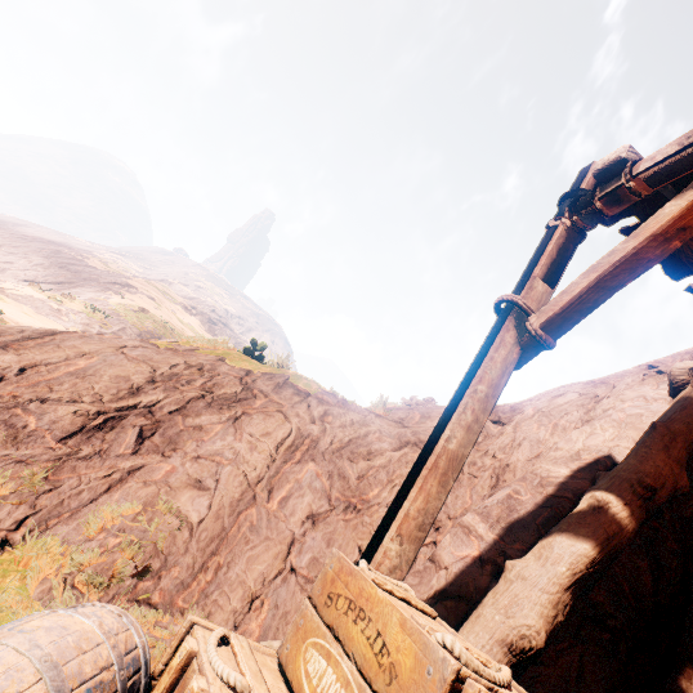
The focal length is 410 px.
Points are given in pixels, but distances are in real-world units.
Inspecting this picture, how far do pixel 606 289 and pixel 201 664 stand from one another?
314 cm

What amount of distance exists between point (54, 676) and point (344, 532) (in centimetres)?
304

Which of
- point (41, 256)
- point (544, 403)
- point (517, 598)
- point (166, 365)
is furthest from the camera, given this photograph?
point (41, 256)

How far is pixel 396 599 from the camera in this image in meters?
2.28

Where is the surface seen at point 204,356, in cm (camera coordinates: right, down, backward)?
(-199, 12, -587)

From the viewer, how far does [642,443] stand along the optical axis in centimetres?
346

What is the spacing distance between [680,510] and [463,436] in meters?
2.38

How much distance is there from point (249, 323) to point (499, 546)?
75.7 metres

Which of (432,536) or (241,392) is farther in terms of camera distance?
(241,392)

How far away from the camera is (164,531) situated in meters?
3.46

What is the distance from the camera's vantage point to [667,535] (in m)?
3.51

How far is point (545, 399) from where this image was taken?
674 centimetres

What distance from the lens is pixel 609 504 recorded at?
10.1ft

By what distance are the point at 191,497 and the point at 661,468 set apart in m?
3.90

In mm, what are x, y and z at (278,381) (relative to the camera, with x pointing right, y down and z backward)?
(-925, 473, -5763)

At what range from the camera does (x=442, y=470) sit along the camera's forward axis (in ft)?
9.50

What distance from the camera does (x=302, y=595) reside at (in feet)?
12.1

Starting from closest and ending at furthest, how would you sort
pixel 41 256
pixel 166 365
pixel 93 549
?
pixel 93 549, pixel 166 365, pixel 41 256

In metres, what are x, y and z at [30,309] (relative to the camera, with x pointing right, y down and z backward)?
(-20.71, -2.49, -27.63)

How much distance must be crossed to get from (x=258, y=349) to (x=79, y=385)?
3.07 metres

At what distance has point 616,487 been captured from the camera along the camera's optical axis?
3.21 meters

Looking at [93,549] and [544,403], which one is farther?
[544,403]

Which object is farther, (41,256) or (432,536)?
(41,256)
